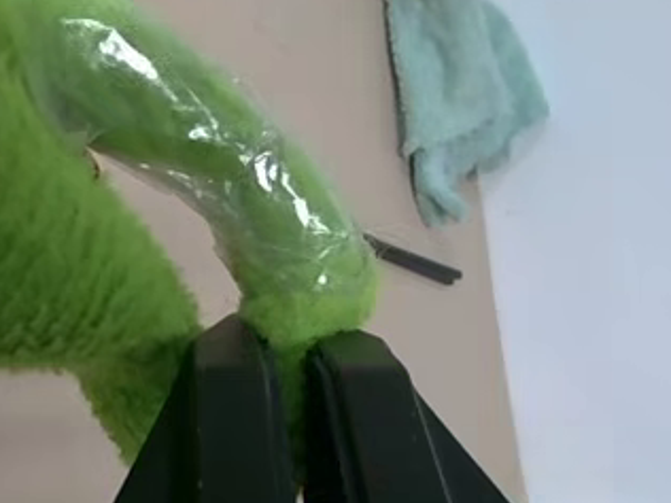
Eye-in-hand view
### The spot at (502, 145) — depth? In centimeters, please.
63.5 centimeters

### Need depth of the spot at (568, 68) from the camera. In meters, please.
0.611 meters

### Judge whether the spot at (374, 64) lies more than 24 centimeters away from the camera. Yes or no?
yes

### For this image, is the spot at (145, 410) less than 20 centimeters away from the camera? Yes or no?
yes

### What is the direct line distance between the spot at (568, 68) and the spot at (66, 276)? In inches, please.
22.7 inches

